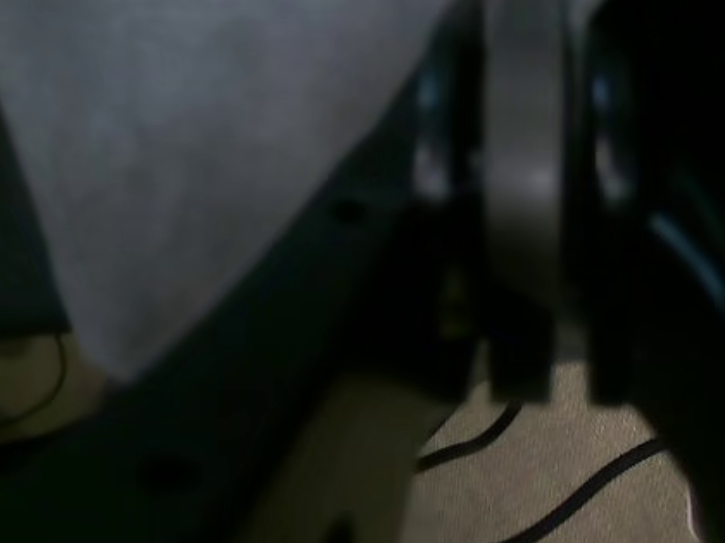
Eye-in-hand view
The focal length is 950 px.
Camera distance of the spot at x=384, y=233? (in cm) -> 8.3 cm.
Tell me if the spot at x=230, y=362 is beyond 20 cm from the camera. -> No.
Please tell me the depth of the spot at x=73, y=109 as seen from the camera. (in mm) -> 161 mm.
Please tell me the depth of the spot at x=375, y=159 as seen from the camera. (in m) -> 0.093 m.
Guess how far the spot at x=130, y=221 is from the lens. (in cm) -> 15.7 cm.
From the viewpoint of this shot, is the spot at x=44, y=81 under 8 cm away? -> No.
